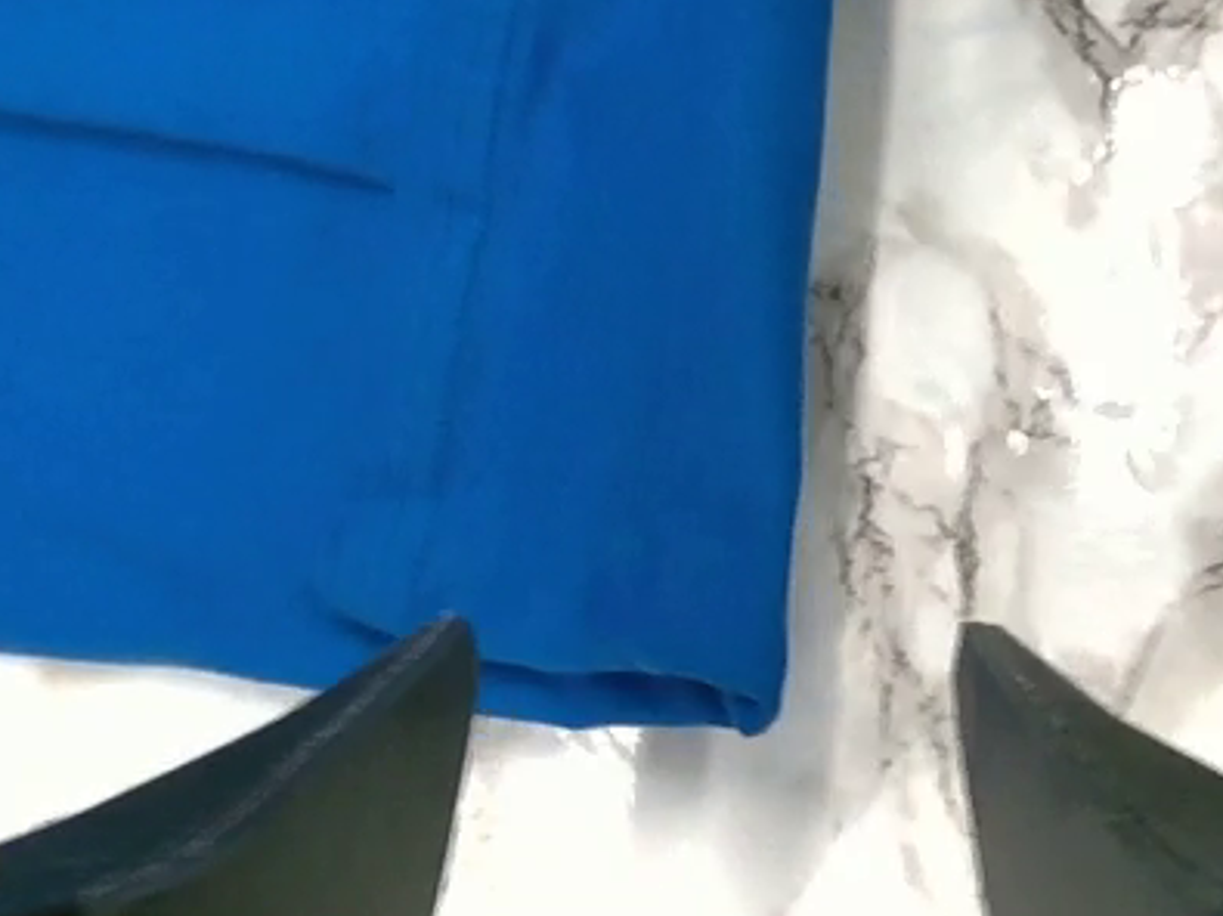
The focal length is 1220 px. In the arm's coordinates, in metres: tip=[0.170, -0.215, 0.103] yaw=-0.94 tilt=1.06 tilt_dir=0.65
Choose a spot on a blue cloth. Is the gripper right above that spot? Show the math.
Blue cloth: at (295, 143)
Going straight down, the gripper lands at: (737, 668)
Offset right in the picture ≈ -0.092 m
Offset up in the picture ≈ 0.108 m
Picture right, in the arm's axes = (cos(yaw), sin(yaw)) = (cos(-0.94), sin(-0.94)) = (0.590, -0.808)
Picture up, in the arm's axes = (-sin(yaw), cos(yaw)) = (0.808, 0.590)
Move = offset right × picture right + offset up × picture up = -0.092 × (0.590, -0.808) + 0.108 × (0.808, 0.590) = (0.033, 0.138) m
New position = tip + move = (0.170, -0.215) + (0.033, 0.138) = (0.203, -0.077) m
Distance to move = √(0.033² + 0.138²) = 0.142 m
Lined up (within 0.02 m)? 0.142 ≥ 0.02, so no
